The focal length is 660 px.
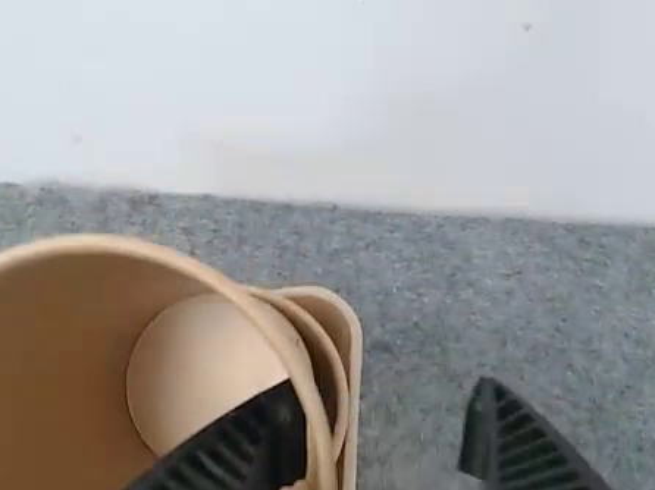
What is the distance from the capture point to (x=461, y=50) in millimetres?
338

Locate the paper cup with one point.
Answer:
(18, 412)

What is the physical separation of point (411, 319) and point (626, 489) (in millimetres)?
136

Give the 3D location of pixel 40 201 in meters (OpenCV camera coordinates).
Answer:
(-0.171, -0.025, 0.406)

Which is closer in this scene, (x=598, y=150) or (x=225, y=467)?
(x=225, y=467)

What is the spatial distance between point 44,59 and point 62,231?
0.10 metres

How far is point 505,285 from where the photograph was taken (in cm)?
38.1

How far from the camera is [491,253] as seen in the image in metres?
0.40

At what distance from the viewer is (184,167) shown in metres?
0.41

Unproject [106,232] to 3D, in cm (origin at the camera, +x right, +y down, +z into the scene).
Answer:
(-12.9, -0.7, 39.5)

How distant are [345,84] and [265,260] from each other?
109mm

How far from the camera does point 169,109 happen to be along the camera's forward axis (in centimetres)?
37.7

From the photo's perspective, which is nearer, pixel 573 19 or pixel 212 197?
pixel 573 19

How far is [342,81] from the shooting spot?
0.36m

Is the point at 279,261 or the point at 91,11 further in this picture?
the point at 279,261

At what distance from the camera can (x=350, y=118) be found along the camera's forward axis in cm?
37.5

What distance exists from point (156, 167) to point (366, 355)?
0.17 m

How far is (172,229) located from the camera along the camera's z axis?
398 mm
